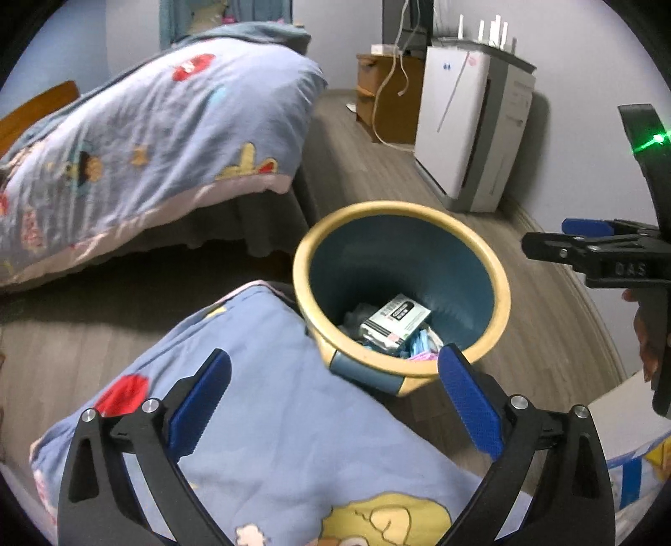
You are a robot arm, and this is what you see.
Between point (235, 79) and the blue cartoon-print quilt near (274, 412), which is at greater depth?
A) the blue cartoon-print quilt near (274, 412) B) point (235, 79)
B) point (235, 79)

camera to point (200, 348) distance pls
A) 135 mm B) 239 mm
B) 239 mm

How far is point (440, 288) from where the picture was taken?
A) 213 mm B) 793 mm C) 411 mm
C) 411 mm

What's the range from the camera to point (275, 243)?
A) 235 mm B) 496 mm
B) 496 mm

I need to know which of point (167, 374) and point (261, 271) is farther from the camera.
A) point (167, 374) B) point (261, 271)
B) point (261, 271)

